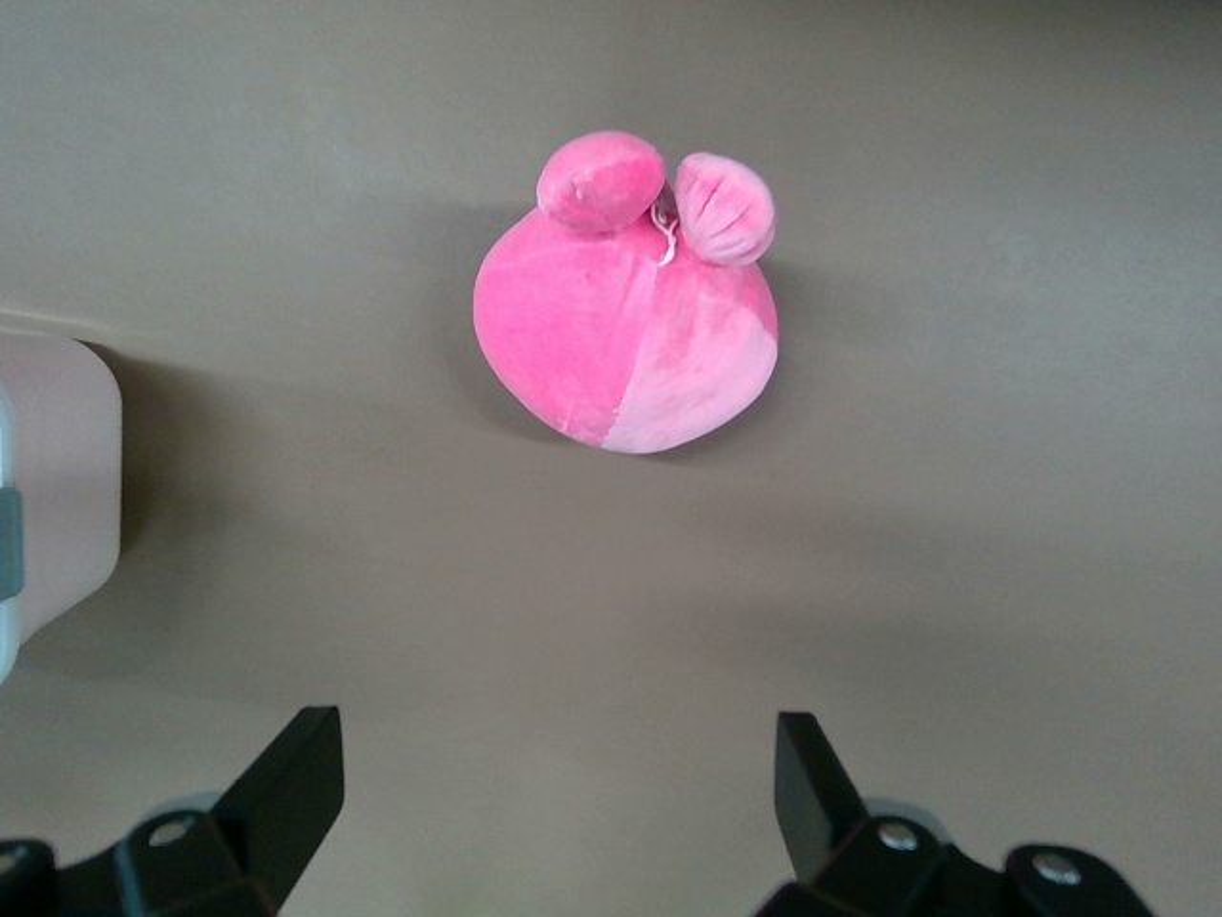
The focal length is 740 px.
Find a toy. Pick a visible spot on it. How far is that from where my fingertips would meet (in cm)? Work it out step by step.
Where the fingertips would meet: pixel (567, 730), depth ≈ 16.4 cm
Toy: pixel (631, 323), depth ≈ 37.5 cm
Forward = object depth − fingertip depth = 37.5 − 16.4 = 21.1 cm
Right of the fingertips ≈ 1.9 cm
Down from the fingertips ≈ -13.0 cm
Straight-line distance = √(forward² + right² + down²) = √(21.1² + 1.9² + (-13.0)²) = 24.9 cm
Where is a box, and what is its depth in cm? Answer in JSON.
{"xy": [48, 497], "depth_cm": 43.9}
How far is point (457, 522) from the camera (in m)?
0.551
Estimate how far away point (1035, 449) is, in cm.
53.5
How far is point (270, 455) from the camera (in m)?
0.543
